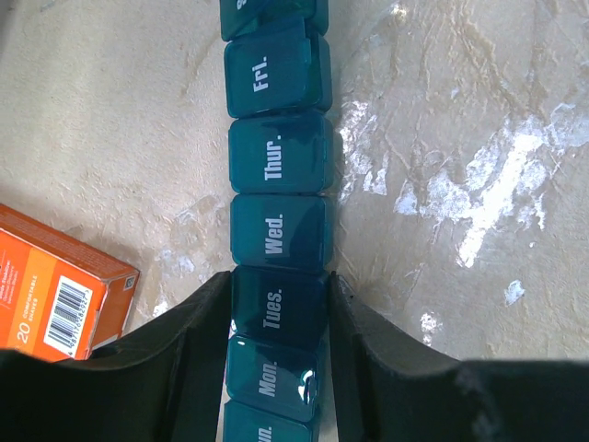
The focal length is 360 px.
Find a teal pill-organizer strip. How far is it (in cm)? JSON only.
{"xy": [279, 154], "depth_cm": 13.0}
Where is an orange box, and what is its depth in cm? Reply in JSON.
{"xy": [66, 294], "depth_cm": 16.1}
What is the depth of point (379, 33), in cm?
14.4
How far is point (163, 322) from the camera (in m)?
0.093
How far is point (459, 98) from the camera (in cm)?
13.9
